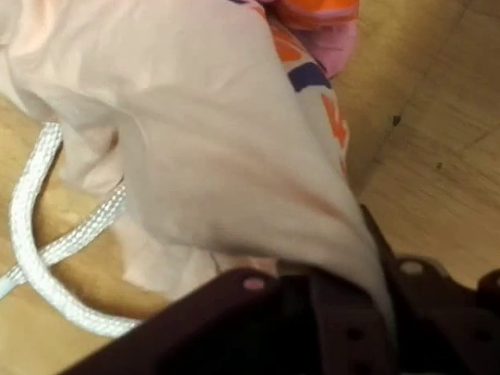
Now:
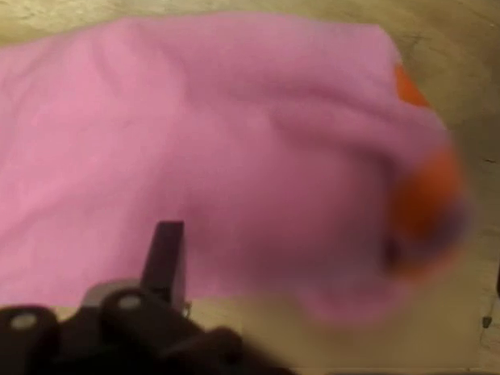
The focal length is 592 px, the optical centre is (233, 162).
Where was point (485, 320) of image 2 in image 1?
[395, 119]
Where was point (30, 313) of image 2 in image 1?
on the gripper
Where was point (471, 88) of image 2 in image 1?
out of view
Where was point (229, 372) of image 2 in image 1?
on the gripper
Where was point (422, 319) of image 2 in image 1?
[346, 109]
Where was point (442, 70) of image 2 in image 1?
out of view
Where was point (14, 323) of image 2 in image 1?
on the gripper
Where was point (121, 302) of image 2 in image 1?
on the gripper
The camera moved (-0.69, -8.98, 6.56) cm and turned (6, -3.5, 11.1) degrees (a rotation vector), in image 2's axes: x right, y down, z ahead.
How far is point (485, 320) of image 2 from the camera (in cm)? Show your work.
Same point in image 1: (395, 119)
Lens distortion: small
Without the rotation = (395, 119) rotated by (-6, 3.5, -11.1) degrees = (428, 146)
Parallax in y = 146 - 320 = -174 px
Pixels from centre = 146 - 162 = -16 px
Depth = (focal length * move down - pixels from centre * move ahead) / parallax = (592 * (-8.98) - (-16) * 6.56) / (-174) = (-5316.16 - (-104.96)) / (-174) = -5211.2 / (-174) = 29.9 cm
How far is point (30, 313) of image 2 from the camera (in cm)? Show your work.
Same point in image 1: it moves with the camera, so can't triangulate
Estimated depth ≈ 10.9 cm
